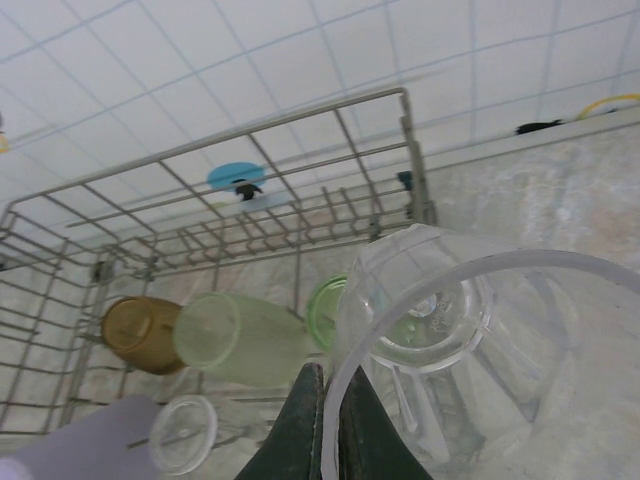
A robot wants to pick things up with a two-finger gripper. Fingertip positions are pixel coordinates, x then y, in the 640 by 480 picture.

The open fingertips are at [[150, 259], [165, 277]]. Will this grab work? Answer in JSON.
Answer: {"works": true}

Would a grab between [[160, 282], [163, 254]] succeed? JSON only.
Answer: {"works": true}

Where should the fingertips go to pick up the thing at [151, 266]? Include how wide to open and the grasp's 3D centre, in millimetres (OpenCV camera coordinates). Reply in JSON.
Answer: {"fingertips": [[149, 290], [158, 252]], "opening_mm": 61, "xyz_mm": [-242, 44, 557]}

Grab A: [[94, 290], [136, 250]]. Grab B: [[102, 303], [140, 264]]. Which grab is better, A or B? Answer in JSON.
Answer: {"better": "A", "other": "misses"}

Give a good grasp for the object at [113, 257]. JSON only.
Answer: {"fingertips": [[94, 285], [131, 250]]}

